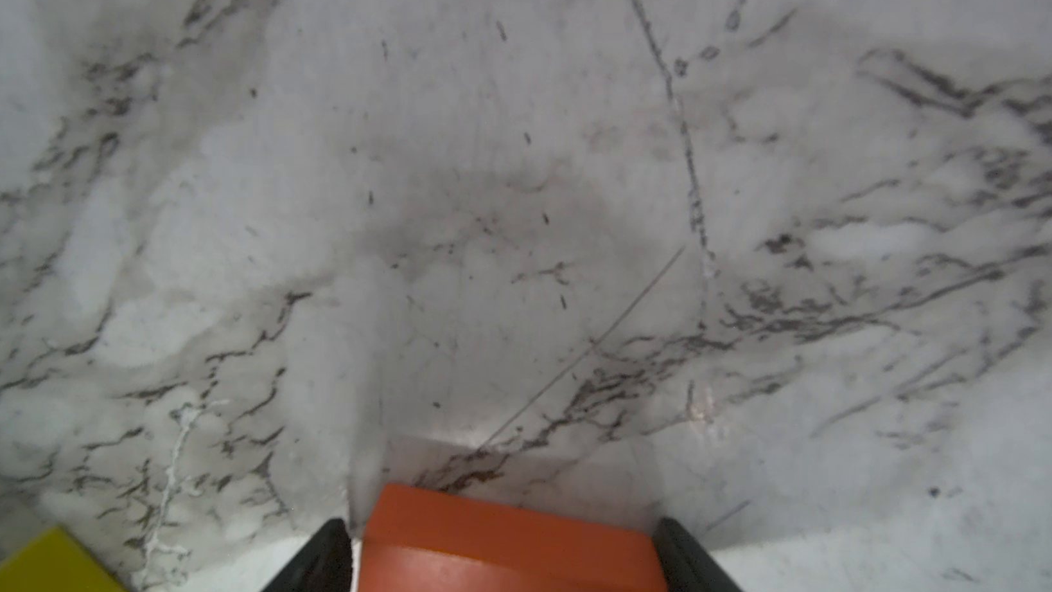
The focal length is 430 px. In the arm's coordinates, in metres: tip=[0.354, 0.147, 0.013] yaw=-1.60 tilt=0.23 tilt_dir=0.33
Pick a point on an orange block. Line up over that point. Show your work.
Orange block: at (496, 590)
Spot straight below the gripper: (498, 546)
Gap right in the picture: about 0.001 m
Gap up in the picture: about 0.001 m
Picture right, in the arm's axes = (cos(yaw), sin(yaw)) = (cos(-1.60), sin(-1.60)) = (-0.029, -1.000)
Picture up, in the arm's axes = (-sin(yaw), cos(yaw)) = (1.000, -0.029)
Move = gap right * picture right + gap up * picture up = 0.001 * (-0.029, -1.000) + 0.001 * (1.000, -0.029) = (0.001, -0.001) m
Goal = tip + move = (0.354, 0.147) + (0.001, -0.001) = (0.355, 0.146) m
Distance to move = sqrt(0.001^2 + (-0.001)^2) = 0.001 m
Already lined up (within 0.02 m)? 0.001 < 0.02, so yes
